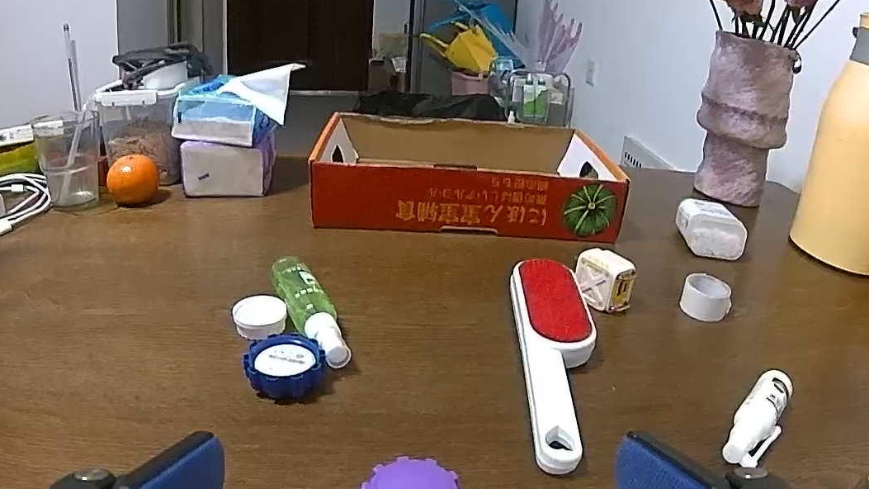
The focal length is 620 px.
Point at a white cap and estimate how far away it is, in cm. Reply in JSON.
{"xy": [258, 315], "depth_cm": 43.9}
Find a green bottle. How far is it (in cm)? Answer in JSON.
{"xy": [306, 298], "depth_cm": 43.9}
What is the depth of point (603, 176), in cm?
66.8
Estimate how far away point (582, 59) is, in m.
2.094
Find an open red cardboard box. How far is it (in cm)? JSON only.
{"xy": [467, 210], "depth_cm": 61.0}
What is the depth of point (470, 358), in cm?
43.6
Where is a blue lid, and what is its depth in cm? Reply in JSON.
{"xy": [285, 367], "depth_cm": 38.2}
